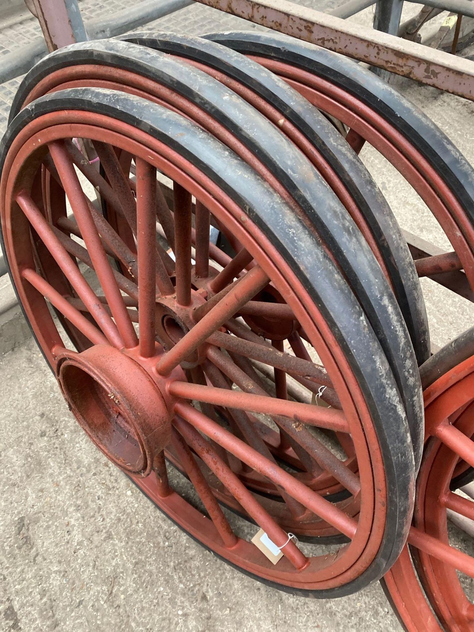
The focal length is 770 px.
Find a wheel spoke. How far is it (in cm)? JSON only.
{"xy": [93, 243], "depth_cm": 111.2}
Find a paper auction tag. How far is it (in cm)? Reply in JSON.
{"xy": [267, 546], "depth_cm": 124.7}
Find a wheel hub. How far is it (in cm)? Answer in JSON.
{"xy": [118, 404], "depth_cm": 112.0}
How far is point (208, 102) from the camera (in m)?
0.92
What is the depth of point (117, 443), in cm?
130.1
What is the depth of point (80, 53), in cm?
99.8
